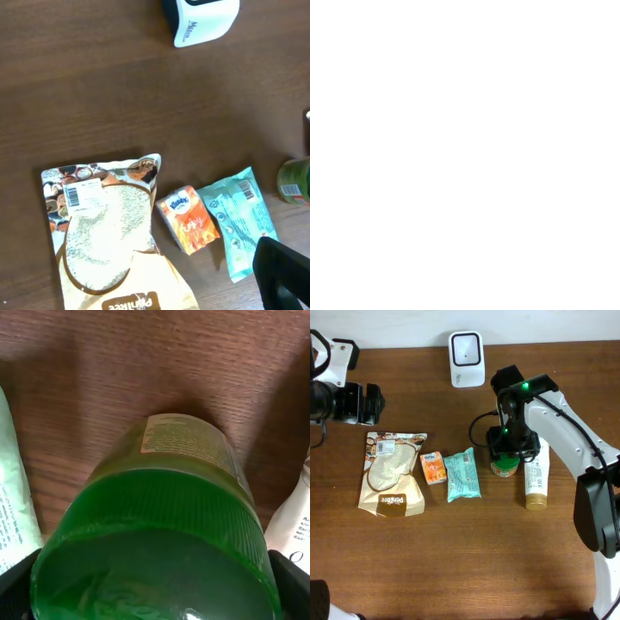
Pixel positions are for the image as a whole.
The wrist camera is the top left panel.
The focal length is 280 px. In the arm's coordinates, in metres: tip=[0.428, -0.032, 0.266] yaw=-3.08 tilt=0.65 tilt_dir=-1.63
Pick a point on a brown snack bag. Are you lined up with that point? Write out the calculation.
Brown snack bag: at (103, 233)
Going straight down, the gripper lands at: (97, 222)
Error right in the image: about 0.008 m
Error up in the image: about -0.013 m
Image right, in the arm's axes = (cos(yaw), sin(yaw)) = (cos(-3.08), sin(-3.08)) = (-0.998, -0.062)
Image up, in the arm's axes = (-sin(yaw), cos(yaw)) = (0.062, -0.998)
Move = error right * image right + error up * image up = 0.008 * (-0.998, -0.062) + (-0.013) * (0.062, -0.998) = (-0.009, 0.012) m
Target = tip + move = (0.428, -0.032) + (-0.009, 0.012) = (0.419, -0.020) m
Length of the move = sqrt((-0.009)^2 + 0.012^2) = 0.015 m
Lined up (within 0.02 m)? 0.015 < 0.02, so yes
